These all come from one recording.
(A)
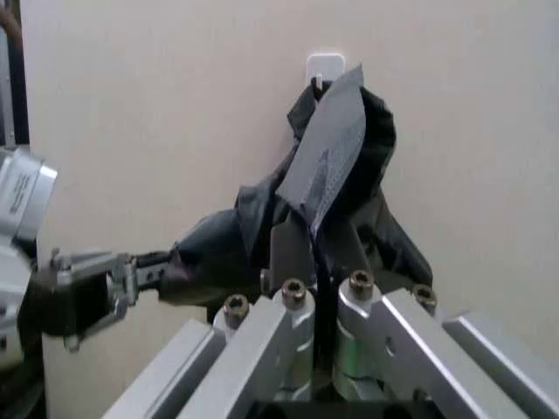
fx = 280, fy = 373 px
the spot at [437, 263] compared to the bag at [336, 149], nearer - the bag at [336, 149]
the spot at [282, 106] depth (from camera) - 39 cm
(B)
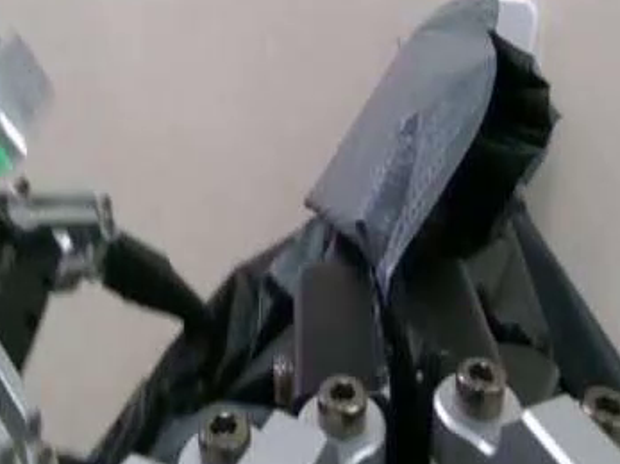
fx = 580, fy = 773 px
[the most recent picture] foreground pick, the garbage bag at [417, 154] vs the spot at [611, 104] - the garbage bag at [417, 154]
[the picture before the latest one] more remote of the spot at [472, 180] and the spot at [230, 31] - the spot at [230, 31]
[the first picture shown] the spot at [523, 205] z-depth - 31 cm
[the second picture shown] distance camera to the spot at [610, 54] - 34 cm
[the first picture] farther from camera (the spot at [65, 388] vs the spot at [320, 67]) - the spot at [65, 388]
